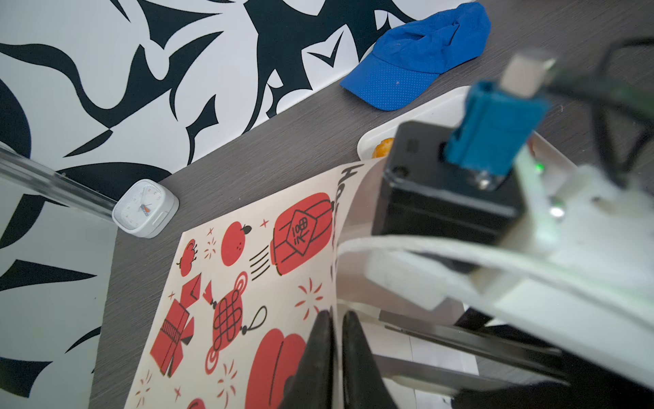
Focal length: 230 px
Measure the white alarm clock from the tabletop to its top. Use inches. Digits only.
1.9
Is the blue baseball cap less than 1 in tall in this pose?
nope
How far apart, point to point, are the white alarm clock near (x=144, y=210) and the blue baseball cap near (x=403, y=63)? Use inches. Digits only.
20.9
